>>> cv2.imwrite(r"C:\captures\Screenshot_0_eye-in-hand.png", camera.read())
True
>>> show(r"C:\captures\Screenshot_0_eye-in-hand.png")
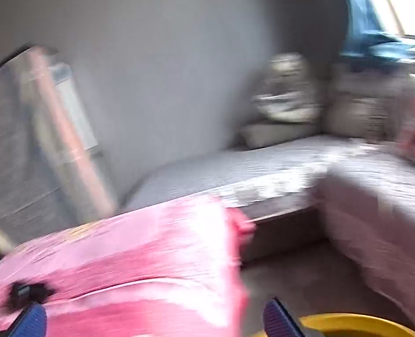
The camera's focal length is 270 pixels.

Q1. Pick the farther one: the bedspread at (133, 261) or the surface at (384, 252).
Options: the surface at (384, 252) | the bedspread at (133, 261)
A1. the surface at (384, 252)

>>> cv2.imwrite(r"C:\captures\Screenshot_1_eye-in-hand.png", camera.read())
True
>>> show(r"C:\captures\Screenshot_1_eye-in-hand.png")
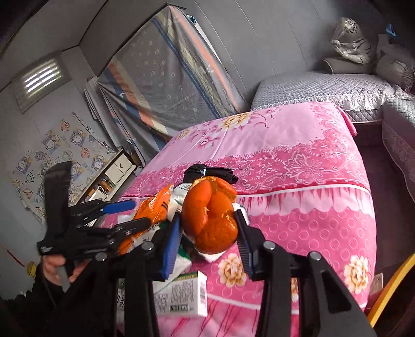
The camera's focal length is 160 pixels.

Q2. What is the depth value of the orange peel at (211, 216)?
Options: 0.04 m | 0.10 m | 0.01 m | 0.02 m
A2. 0.10 m

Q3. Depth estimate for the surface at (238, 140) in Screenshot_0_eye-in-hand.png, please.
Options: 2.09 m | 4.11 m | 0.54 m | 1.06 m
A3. 2.09 m

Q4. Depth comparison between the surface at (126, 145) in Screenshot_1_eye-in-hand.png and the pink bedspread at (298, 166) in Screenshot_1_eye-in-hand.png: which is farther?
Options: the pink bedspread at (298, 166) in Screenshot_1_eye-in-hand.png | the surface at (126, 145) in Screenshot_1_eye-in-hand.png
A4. the surface at (126, 145) in Screenshot_1_eye-in-hand.png

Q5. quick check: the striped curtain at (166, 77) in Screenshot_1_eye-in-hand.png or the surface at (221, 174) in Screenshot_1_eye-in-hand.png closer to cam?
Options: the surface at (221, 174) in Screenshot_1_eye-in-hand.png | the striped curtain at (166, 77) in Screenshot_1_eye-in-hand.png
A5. the surface at (221, 174) in Screenshot_1_eye-in-hand.png

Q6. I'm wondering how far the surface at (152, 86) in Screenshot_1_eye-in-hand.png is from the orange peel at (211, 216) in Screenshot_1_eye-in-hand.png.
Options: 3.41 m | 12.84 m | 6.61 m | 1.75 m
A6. 1.75 m

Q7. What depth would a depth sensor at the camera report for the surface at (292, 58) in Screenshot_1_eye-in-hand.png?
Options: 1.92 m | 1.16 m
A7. 1.16 m

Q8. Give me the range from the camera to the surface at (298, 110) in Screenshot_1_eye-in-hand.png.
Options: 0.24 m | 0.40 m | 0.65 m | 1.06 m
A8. 0.40 m

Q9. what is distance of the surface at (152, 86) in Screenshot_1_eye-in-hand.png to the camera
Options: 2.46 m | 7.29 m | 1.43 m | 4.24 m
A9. 1.43 m

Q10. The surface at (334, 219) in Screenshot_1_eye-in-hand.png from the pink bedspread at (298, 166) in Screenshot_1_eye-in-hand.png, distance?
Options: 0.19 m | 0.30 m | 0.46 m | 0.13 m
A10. 0.13 m

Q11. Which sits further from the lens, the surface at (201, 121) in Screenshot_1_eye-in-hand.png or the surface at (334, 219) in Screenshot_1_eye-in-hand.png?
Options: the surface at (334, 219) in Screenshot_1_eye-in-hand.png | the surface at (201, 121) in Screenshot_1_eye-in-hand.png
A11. the surface at (201, 121) in Screenshot_1_eye-in-hand.png

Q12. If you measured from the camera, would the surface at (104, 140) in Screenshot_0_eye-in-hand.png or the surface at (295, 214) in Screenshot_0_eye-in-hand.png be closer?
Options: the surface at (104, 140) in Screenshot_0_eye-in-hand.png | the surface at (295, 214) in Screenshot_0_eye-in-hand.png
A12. the surface at (295, 214) in Screenshot_0_eye-in-hand.png

